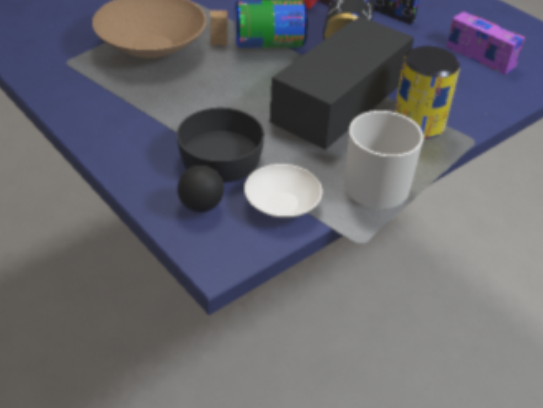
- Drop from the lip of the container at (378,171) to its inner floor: 8 centimetres
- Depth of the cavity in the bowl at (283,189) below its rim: 2 centimetres
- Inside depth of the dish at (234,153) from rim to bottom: 4 centimetres
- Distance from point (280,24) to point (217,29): 10 centimetres
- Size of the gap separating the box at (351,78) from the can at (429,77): 3 centimetres
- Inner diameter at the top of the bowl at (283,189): 9 centimetres
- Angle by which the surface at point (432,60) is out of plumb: 90°
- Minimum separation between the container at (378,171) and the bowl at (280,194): 4 centimetres
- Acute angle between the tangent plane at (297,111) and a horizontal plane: 90°
